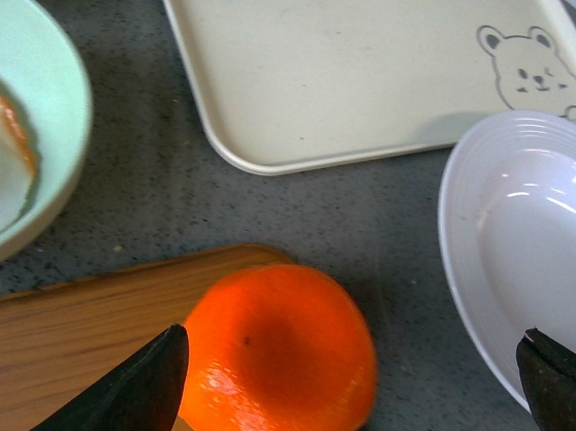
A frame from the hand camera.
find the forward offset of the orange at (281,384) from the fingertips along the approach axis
1.5 cm
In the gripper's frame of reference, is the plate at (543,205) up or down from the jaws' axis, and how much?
down: 4.9 cm
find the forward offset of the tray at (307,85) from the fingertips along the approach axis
21.4 cm
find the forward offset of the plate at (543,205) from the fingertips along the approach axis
19.8 cm
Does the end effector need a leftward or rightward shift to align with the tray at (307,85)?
left
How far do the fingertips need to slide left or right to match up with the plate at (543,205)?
right: 15.8 cm
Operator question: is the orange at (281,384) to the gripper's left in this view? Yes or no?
yes
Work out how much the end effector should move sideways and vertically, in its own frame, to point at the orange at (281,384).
left: 1.9 cm; down: 3.1 cm
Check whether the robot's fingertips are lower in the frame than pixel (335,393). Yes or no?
no
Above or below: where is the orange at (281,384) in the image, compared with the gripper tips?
below
